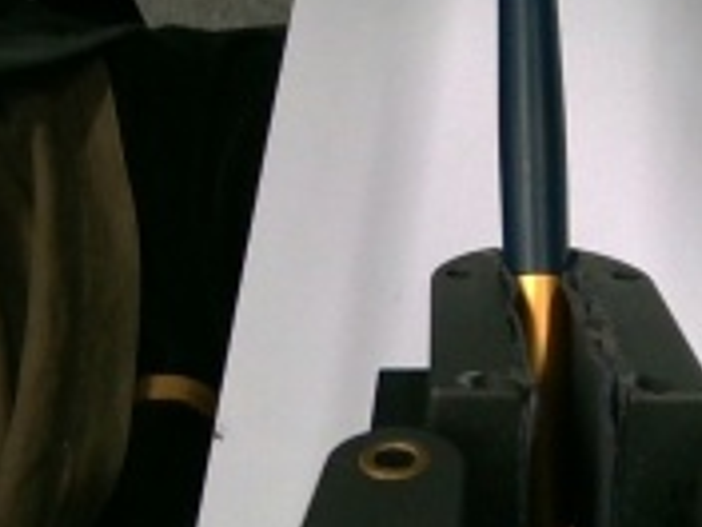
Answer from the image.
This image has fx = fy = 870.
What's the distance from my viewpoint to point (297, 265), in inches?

Approximately 9.4in.

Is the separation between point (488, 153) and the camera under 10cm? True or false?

false

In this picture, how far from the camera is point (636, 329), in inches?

Depth: 3.3in.

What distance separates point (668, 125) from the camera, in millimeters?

Roughly 223mm from the viewpoint.

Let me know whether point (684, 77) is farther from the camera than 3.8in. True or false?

true

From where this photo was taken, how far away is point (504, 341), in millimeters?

The camera is 84mm from point (504, 341).

